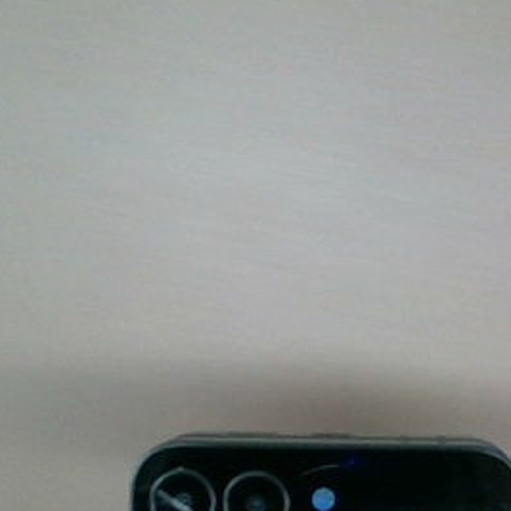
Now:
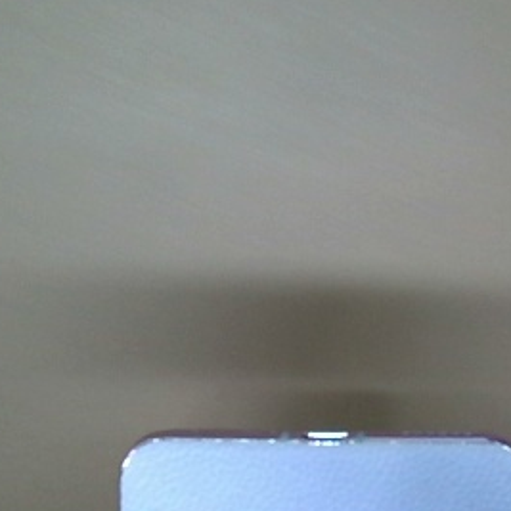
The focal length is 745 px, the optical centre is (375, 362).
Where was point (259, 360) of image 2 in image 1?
[284, 390]
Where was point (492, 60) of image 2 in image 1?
out of view
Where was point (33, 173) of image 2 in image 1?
[92, 193]
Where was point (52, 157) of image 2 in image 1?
[112, 180]
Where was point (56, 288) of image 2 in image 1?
[99, 302]
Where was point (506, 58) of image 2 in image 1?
out of view
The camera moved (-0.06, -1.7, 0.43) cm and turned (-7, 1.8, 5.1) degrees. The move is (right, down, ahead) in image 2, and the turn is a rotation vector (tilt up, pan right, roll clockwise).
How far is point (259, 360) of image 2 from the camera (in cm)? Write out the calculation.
In image 1: (284, 390)
Lens distortion: small
Without the rotation = (284, 390) rotated by (7, -1.8, -5.1) degrees = (259, 308)
Parallax in y = 308 - 360 = -52 px
Pixels from centre = 308 - 362 = -54 px
Depth = (focal length * move down - pixels from centre * move ahead) / parallax = (745 * (-1.7) - (-54) * 0.43) / (-52) = (-1266.5 - (-23.22)) / (-52) = -1243.28 / (-52) = 23.9 cm
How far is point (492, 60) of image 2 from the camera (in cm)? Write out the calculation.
In image 1: out of view, so can't triangulate
Depth ≈ 22.5 cm
